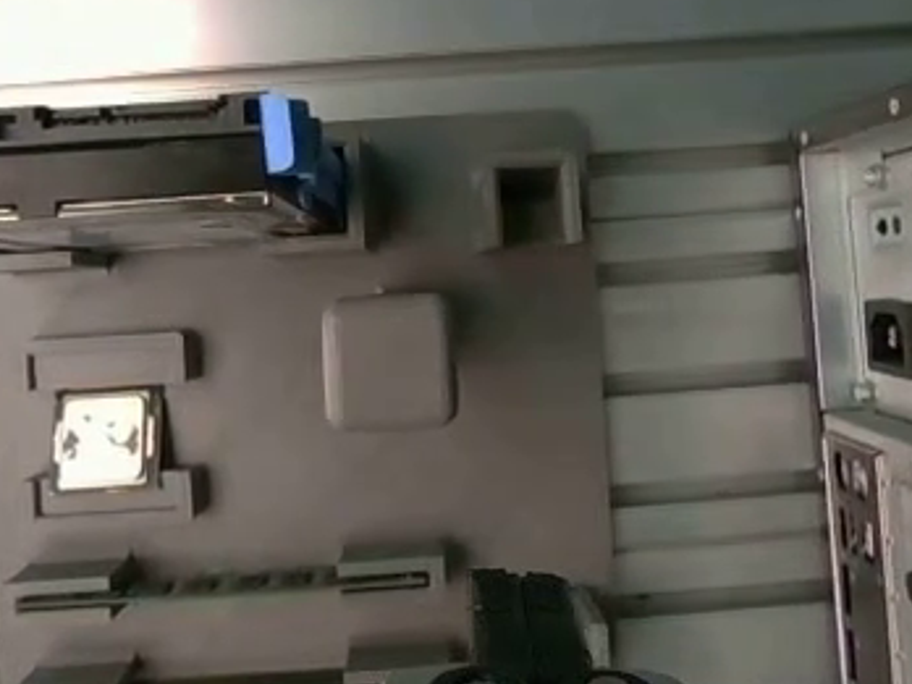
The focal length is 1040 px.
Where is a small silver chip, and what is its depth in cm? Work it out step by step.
Position in the image: (108, 431)
Opposite edges: (53, 441), (155, 441)
Size in the image = 155 - 53 = 102 px
Real size ≈ 3.5 cm
Depth = focal length * real size / size in the image = 1040 * 3.5 / 102 = 35.7 cm
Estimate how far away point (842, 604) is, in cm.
35.8
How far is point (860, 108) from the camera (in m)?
0.32
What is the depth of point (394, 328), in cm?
22.9
